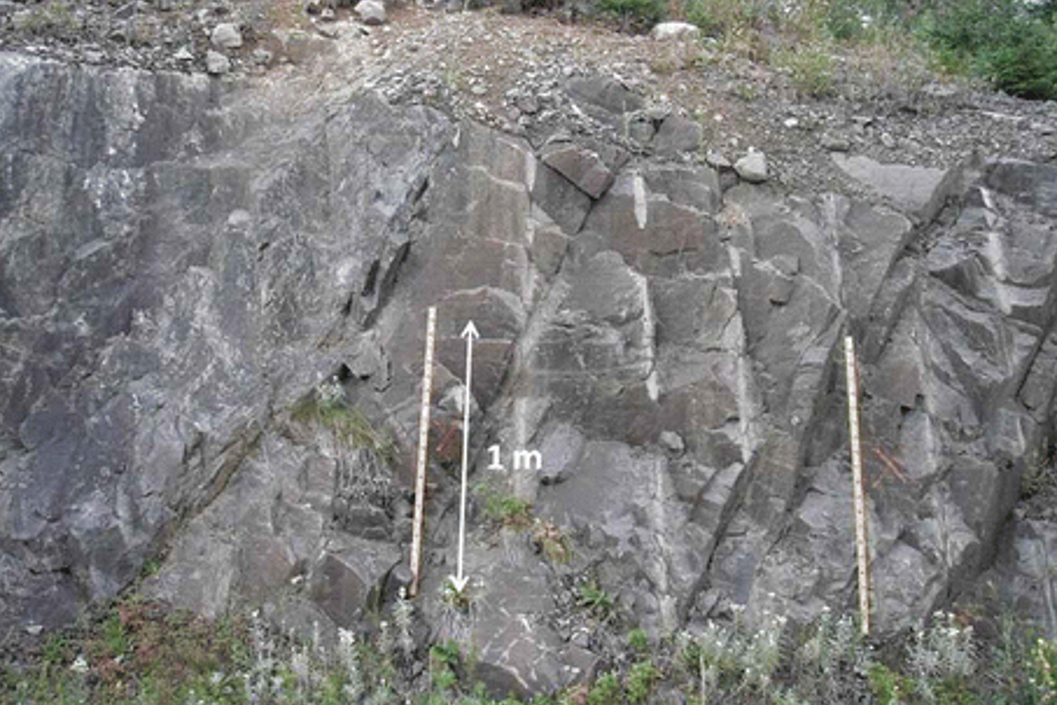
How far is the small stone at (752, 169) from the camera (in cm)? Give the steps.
Edges: (732, 168), (768, 168)
True size ≈ 27.3 cm
Size in the image = 768 - 732 = 36 px
Focal length ≈ 1150 px
Distance = focal length · true size / size in the image = 1150 · 27.3 / 36 = 872.1 cm
